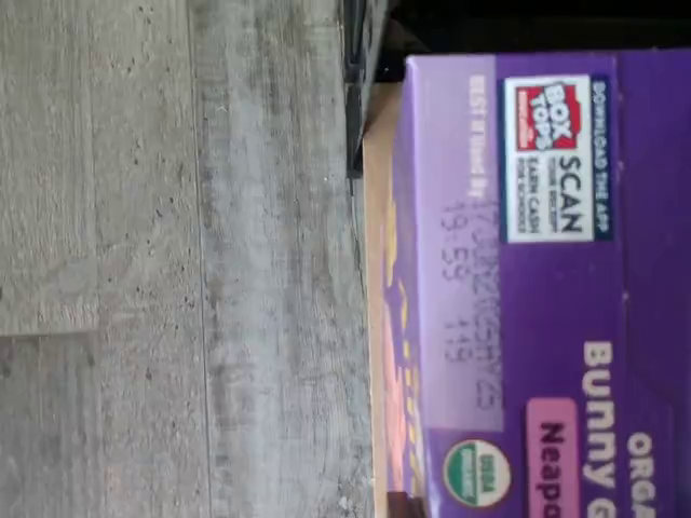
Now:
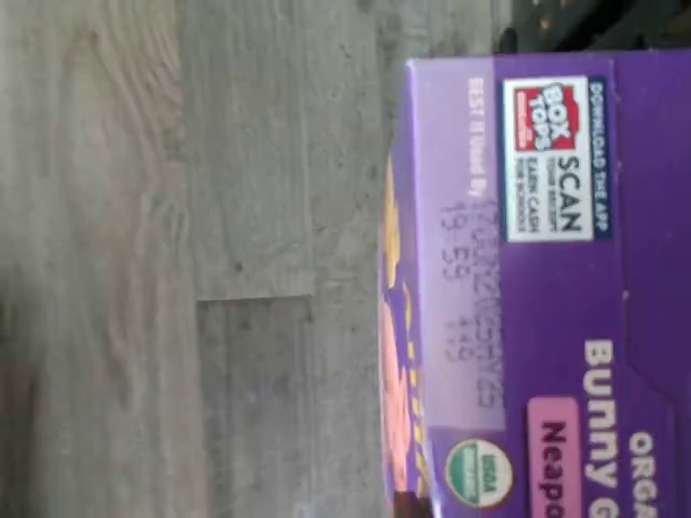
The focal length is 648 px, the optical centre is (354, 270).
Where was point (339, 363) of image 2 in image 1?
[129, 419]
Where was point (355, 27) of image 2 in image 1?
out of view
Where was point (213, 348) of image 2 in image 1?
out of view
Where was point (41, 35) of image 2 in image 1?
out of view
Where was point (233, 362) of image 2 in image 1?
out of view
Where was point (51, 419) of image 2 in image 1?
out of view
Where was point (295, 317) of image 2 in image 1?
[71, 359]
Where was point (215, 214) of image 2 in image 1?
out of view
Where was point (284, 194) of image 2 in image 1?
[60, 198]
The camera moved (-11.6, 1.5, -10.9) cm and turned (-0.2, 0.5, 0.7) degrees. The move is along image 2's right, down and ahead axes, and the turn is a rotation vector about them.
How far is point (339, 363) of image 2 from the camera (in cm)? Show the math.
Match in image 1: (129, 419)
Lens distortion: small
With the camera's turn undone = (129, 419) rotated by (0.2, -0.5, -0.7) degrees = (125, 420)
Parallax in x = 125 - 339 = -214 px
Pixels from centre = 125 - 354 = -229 px
Depth = (focal length · move right - pixels from centre · move ahead) / parallax = (648 · (-11.6) - (-229) · (-10.9)) / (-214) = (-7516.8 - 2496.1) / (-214) = -10012.9 / (-214) = 46.8 cm
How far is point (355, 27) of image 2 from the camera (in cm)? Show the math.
Match in image 1: out of view, so can't triangulate
Estimated depth ≈ 47.4 cm
